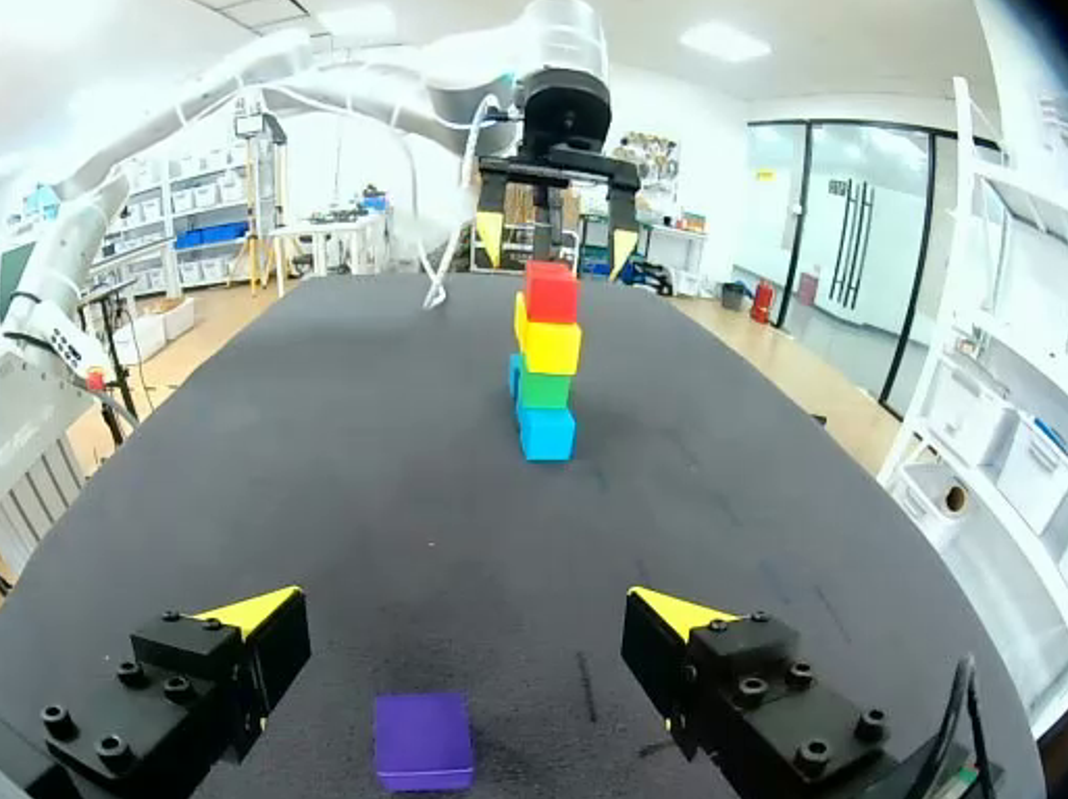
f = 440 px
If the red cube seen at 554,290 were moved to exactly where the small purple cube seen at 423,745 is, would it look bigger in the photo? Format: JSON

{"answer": "yes"}

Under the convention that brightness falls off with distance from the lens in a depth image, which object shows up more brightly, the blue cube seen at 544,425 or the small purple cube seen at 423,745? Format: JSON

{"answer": "the small purple cube"}

